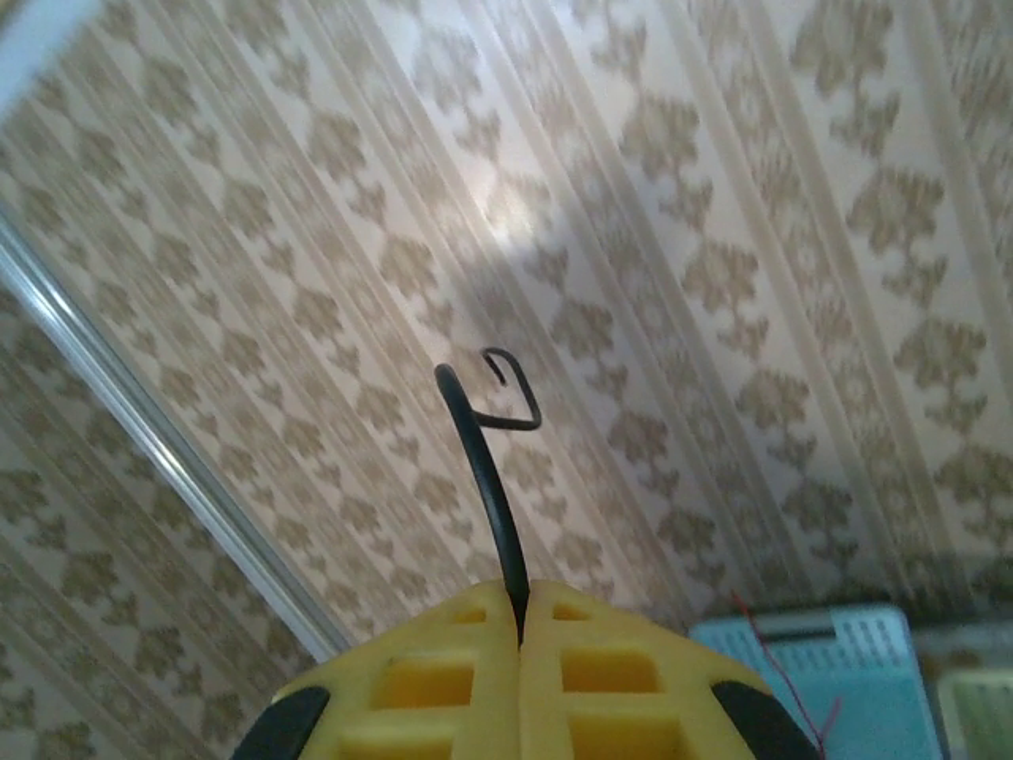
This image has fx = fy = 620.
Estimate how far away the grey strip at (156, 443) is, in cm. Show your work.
Actual size ≈ 5.3 cm
Edge pixels: (146, 452), (176, 427)
Size in the image = √((176 - 146)² + (452 - 427)²) = 39 px
Depth = focal length · actual size / size in the image = 620 · 5.3 / 39 = 84.3 cm
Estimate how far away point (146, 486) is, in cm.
86.1
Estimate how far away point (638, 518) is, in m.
0.714
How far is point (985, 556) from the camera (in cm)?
60.1
